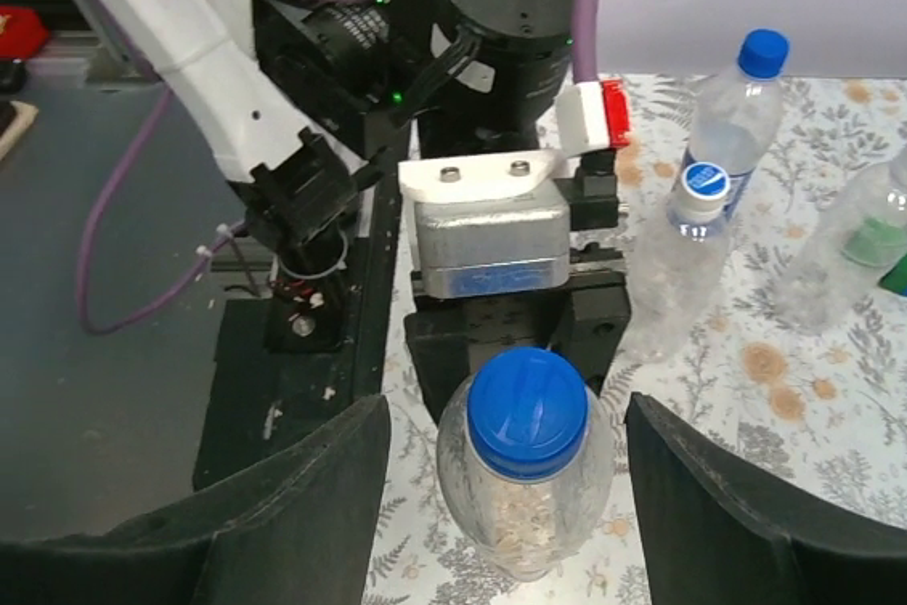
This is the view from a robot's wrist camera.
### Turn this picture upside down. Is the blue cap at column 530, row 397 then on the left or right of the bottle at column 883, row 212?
right

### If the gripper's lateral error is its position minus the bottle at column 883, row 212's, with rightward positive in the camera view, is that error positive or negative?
negative

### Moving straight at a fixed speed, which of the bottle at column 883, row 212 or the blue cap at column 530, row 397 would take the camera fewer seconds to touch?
the blue cap

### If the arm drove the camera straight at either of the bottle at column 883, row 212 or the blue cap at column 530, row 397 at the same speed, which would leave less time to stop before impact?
the blue cap

